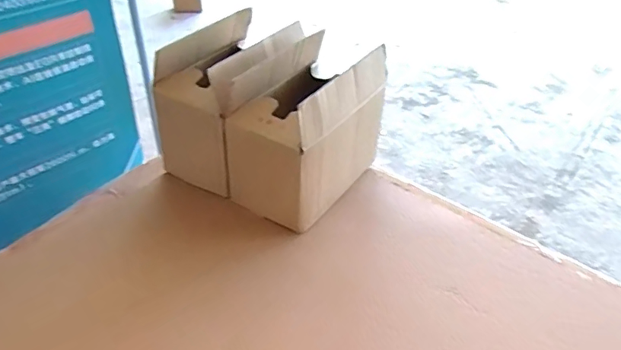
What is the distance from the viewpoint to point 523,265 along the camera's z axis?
2.251ft

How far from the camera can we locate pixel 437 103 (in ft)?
7.910

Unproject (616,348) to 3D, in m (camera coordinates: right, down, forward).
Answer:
(0.388, 0.220, 0.613)

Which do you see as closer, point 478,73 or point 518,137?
point 518,137

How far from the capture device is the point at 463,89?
8.239 feet

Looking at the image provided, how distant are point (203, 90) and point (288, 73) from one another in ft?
0.436

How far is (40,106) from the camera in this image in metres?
0.886

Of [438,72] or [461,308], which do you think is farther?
[438,72]

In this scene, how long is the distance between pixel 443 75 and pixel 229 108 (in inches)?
85.71

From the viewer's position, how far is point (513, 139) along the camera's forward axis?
2.247 metres

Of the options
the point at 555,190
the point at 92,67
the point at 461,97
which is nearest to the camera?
the point at 92,67

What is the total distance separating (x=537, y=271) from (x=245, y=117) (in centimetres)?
46.0

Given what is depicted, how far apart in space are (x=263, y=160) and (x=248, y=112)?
0.072m

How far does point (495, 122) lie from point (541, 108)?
29.7cm

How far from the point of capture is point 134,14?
973mm

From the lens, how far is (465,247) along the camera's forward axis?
2.336ft

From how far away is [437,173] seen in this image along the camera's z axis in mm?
2060

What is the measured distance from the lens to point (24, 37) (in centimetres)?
82.4

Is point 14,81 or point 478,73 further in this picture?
point 478,73

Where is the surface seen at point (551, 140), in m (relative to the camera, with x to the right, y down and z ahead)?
(1.112, -0.160, 2.237)

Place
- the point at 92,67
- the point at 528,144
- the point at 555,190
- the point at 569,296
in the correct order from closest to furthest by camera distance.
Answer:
the point at 569,296 < the point at 92,67 < the point at 555,190 < the point at 528,144

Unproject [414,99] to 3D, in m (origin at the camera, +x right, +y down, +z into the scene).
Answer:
(0.517, -0.377, 2.414)

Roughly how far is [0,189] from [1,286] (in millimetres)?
349
